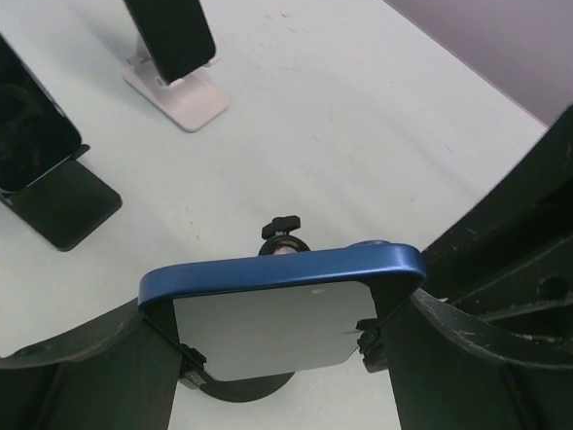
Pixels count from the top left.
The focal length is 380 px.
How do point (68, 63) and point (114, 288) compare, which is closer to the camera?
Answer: point (114, 288)
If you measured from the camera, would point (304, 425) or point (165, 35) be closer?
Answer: point (304, 425)
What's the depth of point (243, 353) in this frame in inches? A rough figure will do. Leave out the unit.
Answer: 6
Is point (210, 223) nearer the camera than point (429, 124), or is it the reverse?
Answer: point (210, 223)
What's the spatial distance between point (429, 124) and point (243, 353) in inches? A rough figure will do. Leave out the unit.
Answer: 17
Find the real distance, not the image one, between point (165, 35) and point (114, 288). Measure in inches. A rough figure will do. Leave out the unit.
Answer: 9
